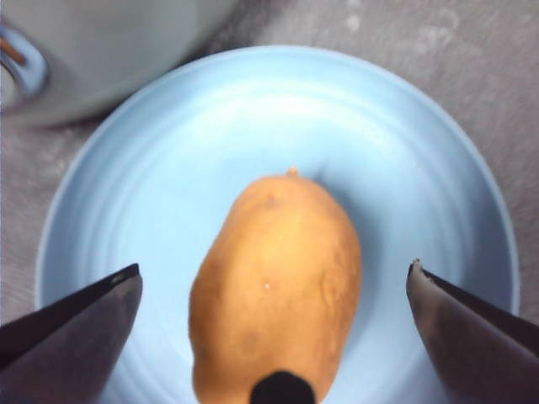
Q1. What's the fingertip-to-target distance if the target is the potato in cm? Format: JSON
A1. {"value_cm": 1.1}

